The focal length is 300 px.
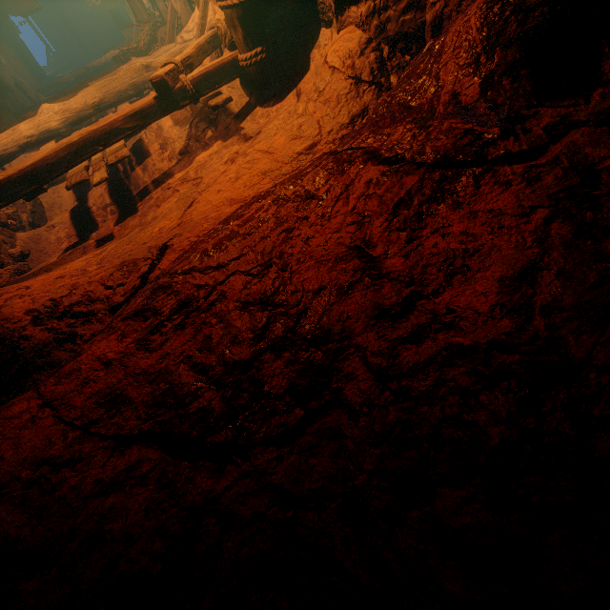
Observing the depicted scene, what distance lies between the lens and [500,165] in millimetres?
1495

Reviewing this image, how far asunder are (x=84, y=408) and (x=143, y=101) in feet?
11.2

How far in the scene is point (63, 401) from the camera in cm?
133

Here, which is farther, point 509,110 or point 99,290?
point 99,290

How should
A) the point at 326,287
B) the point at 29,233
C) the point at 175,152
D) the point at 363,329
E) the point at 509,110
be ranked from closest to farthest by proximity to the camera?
the point at 363,329 < the point at 326,287 < the point at 509,110 < the point at 175,152 < the point at 29,233

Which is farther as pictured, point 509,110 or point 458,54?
point 458,54

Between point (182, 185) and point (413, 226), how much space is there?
2.71 m

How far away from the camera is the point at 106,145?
3311 millimetres

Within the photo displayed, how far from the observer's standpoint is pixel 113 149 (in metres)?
3.53

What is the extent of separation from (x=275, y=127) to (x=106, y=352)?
2.54 m

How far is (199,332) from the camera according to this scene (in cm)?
152

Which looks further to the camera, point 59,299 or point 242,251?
point 59,299

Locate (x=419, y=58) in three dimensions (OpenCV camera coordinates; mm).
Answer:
(868, -1862, 2305)

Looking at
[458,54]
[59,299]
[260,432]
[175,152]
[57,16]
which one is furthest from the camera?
[57,16]

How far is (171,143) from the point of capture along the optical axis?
4.16 metres

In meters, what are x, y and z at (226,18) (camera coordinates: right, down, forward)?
(-0.81, -2.96, 3.15)

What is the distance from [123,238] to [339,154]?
2.33 meters

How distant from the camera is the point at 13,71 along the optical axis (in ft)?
30.6

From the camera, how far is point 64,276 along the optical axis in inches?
96.1

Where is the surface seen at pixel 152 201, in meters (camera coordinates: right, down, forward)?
(-1.78, -1.20, 3.55)

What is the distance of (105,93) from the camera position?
496 cm

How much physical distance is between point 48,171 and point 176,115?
86.5 inches

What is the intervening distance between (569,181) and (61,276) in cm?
331
